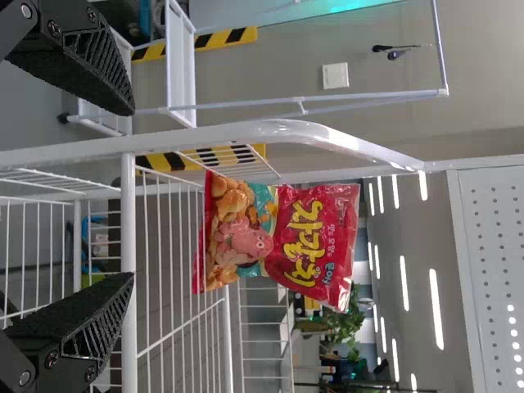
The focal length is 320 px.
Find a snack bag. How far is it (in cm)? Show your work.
Position in the image: (284, 233)
Opposite edges: (201, 230), (353, 248)
Size in the image = sqrt((353 - 201)^2 + (248 - 230)^2) = 153 px
Real size: about 20.8 cm
Distance = focal length * real size / size in the image = 320 * 20.8 / 153 = 43.5 cm
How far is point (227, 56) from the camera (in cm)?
168.8
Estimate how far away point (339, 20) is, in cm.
157.6
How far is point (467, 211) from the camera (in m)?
0.447
